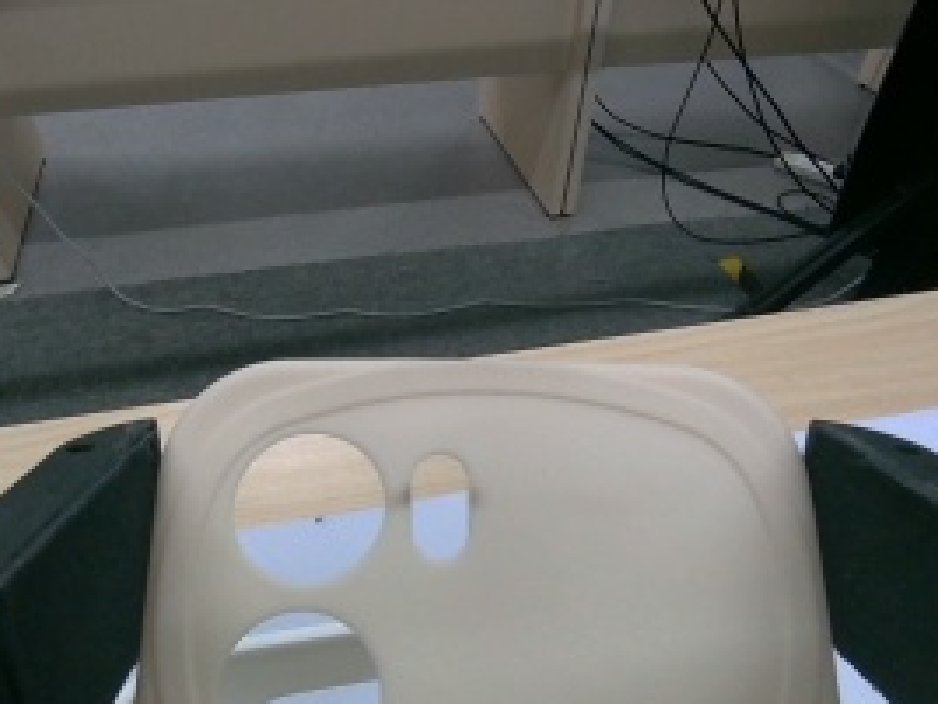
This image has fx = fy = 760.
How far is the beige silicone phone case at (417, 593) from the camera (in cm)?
9.0
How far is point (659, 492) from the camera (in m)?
0.090
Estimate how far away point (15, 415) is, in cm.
128.4
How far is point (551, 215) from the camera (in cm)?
172.3
